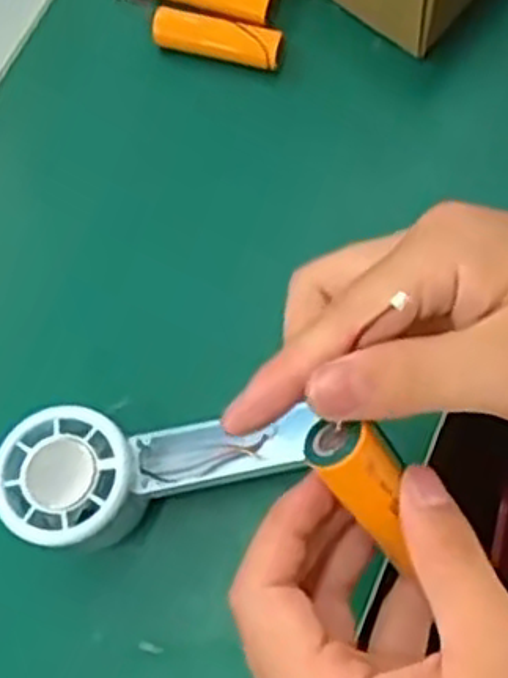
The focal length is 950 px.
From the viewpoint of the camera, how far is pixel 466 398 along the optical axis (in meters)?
0.290

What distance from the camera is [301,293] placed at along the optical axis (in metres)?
0.326

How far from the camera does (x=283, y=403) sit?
300 mm

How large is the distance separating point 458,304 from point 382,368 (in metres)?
0.034

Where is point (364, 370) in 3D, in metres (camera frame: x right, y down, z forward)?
(0.034, 0.009, 0.289)

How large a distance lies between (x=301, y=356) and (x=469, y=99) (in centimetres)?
29.5

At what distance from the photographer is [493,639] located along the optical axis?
0.284m

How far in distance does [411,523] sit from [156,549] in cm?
19.6

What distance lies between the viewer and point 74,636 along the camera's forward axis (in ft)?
1.523

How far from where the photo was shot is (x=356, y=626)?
33.5cm

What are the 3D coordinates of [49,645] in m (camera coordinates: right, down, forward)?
(-0.090, 0.138, 0.466)

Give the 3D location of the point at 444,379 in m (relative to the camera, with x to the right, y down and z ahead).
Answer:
(0.058, 0.012, 0.286)

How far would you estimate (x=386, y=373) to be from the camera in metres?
0.287

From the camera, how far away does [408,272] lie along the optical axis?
0.980 feet

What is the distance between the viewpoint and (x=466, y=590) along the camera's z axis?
29.0cm
